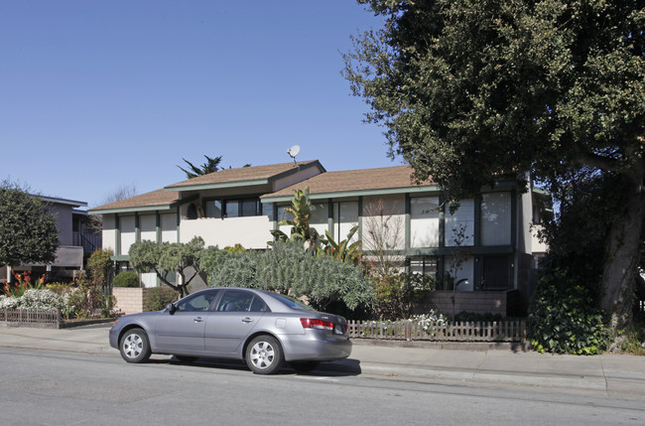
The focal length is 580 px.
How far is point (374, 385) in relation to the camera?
9.52 m

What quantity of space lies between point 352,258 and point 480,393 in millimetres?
8853

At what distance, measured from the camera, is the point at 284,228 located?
22656mm

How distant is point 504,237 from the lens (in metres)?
18.9

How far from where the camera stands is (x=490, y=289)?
1917cm

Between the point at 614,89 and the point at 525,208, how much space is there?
12434 mm

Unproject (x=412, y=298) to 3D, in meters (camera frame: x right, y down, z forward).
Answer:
(2.58, 2.45, 16.69)

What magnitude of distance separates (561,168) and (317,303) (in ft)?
24.7

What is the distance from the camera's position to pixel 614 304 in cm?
1242

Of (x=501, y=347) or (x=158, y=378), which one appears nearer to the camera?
(x=158, y=378)

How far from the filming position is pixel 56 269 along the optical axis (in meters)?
33.4

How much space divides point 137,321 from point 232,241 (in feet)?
41.4

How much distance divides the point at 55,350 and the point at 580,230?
1277cm

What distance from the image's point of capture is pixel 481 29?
34.2ft

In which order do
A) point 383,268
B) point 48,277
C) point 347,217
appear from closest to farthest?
1. point 383,268
2. point 347,217
3. point 48,277

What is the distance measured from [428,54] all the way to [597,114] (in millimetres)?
3410

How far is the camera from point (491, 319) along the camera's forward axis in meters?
16.5

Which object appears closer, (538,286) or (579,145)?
(579,145)

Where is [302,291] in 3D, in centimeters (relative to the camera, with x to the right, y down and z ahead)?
(-53, 203, 1501)

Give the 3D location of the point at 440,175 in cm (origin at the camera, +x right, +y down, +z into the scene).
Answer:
(250, -80, 1234)

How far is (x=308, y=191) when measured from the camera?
2025 cm

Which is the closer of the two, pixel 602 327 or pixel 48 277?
pixel 602 327

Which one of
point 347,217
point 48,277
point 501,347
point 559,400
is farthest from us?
point 48,277
